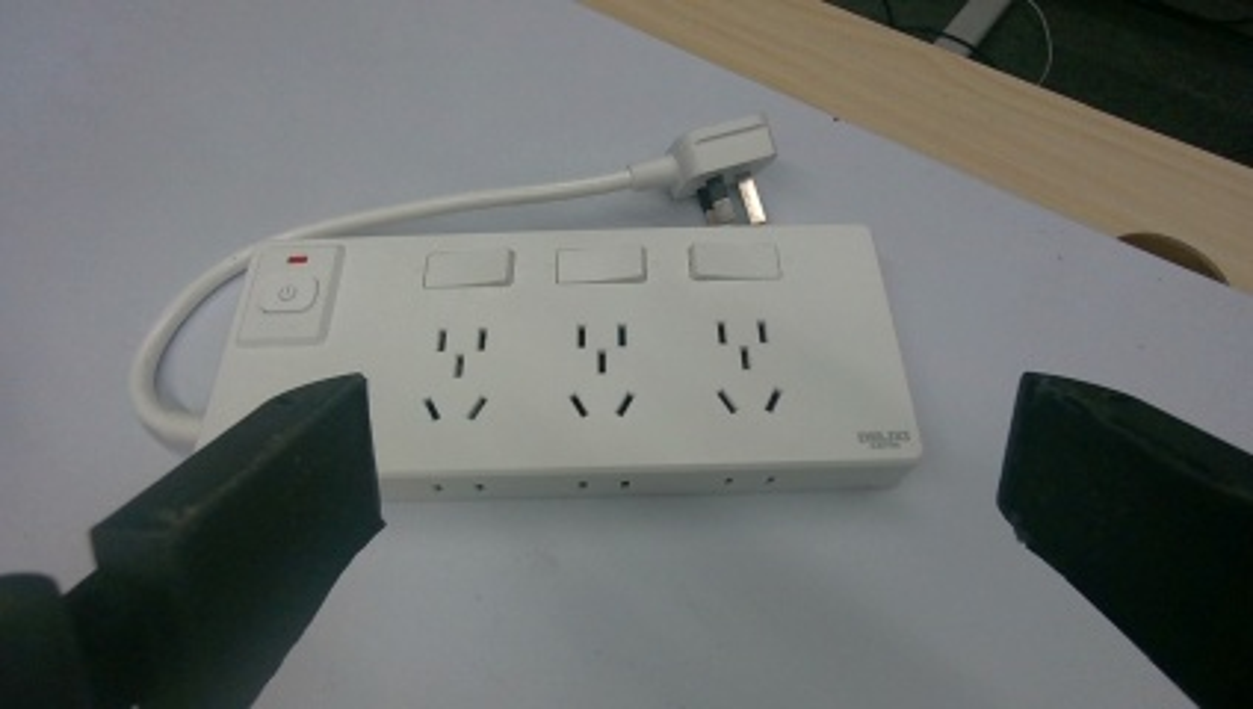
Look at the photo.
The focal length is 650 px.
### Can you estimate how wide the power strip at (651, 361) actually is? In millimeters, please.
~87 mm

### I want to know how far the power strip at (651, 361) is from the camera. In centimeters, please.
~19.8 cm

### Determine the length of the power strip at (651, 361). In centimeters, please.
~21.1 cm

